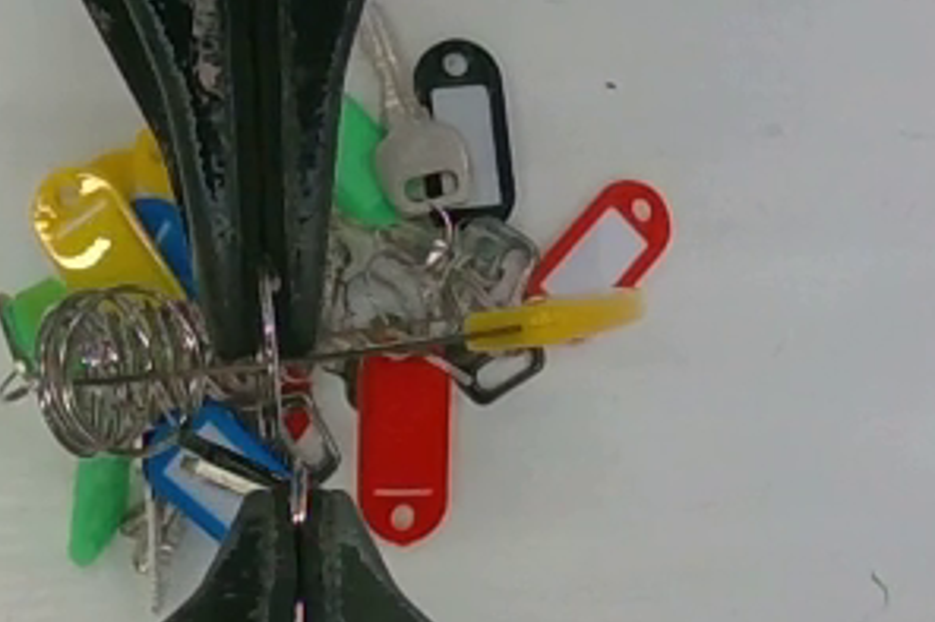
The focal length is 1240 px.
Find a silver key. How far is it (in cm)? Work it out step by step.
Location: (421, 156)
Opposite edges: (391, 26), (433, 210)
Size in pixels = √((433 − 391)² + (210 − 26)²) = 189 px
True size ≈ 4.7 cm
Distance from the camera = focal length × true size / size in pixels = 1240 × 4.7 / 189 = 30.8 cm
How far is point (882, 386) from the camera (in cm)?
32.8
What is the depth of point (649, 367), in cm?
31.0
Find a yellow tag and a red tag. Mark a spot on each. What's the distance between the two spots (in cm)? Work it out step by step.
Yellow tag: at (90, 235), depth ≈ 26.9 cm
Red tag: at (405, 393), depth ≈ 28.9 cm
Difference in the image plane ≈ 7.8 cm
Depth difference = 28.9 − 26.9 = 2.0 cm
Total distance = √(difference in the image plane² + depth difference²) = √(7.8² + 2.0²) = 8.1 cm
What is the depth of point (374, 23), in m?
0.295
